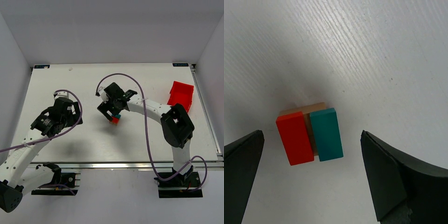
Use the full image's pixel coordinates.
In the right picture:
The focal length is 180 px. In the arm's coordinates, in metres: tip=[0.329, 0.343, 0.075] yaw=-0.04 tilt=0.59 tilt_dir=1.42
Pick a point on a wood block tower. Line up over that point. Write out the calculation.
Wood block tower: at (295, 138)
Going straight down, the gripper lands at: (311, 125)
Offset right in the image ≈ -0.015 m
Offset up in the image ≈ -0.014 m
Image right, in the arm's axes = (cos(yaw), sin(yaw)) = (cos(-0.04), sin(-0.04)) = (0.999, -0.040)
Image up, in the arm's axes = (-sin(yaw), cos(yaw)) = (0.040, 0.999)
Move = offset right × image right + offset up × image up = -0.015 × (0.999, -0.040) + (-0.014) × (0.040, 0.999) = (-0.016, -0.013) m
New position = tip + move = (0.329, 0.343) + (-0.016, -0.013) = (0.313, 0.330) m
Length of the move = √((-0.016)² + (-0.013)²) = 0.021 m
Lined up before the move (within 0.02 m)? 0.021 ≥ 0.02, so no
